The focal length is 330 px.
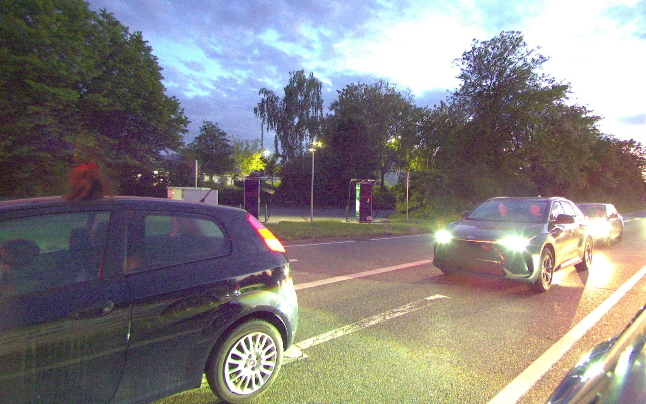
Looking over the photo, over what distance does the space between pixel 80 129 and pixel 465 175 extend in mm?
27912

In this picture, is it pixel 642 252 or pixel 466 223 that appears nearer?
pixel 466 223

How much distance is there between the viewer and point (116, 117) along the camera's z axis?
68.0 ft

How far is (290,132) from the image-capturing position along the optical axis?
35.4m

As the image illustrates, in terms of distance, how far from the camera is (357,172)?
3545cm

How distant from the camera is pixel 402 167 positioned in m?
43.4

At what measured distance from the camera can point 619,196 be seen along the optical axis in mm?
67932

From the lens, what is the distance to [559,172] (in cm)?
3449

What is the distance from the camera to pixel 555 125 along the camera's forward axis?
3542 cm

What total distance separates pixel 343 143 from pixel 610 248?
91.4 feet

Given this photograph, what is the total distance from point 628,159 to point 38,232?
9080 cm

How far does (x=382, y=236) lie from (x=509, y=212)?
6.20 metres

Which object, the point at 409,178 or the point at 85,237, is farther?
the point at 409,178

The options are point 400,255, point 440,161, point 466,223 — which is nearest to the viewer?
point 466,223

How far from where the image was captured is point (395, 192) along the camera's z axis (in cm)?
2466

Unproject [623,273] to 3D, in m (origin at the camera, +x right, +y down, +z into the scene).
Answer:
(6.30, 1.50, 6.89)

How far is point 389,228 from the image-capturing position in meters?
15.7

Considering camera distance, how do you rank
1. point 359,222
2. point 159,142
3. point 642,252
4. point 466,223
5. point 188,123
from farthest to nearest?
point 159,142 → point 188,123 → point 359,222 → point 642,252 → point 466,223

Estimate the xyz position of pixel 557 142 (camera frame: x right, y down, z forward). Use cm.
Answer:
(2533, -569, 3551)

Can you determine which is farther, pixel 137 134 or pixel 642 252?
pixel 137 134

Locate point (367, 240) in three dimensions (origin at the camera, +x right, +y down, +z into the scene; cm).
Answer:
(178, 147, 1215)

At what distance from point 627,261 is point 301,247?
27.4 feet

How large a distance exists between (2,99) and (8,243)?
2509cm
